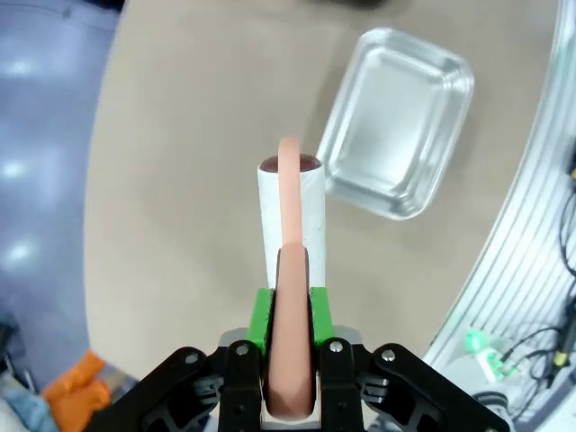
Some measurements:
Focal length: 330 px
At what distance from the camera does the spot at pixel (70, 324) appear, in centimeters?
199.1 cm
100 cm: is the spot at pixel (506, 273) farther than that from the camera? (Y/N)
N
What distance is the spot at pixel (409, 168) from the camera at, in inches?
14.7 in
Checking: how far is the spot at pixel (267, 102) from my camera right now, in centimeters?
38.4 cm
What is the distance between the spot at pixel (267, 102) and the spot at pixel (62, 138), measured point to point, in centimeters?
177.8 cm
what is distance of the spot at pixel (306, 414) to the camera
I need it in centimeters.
9.5 cm
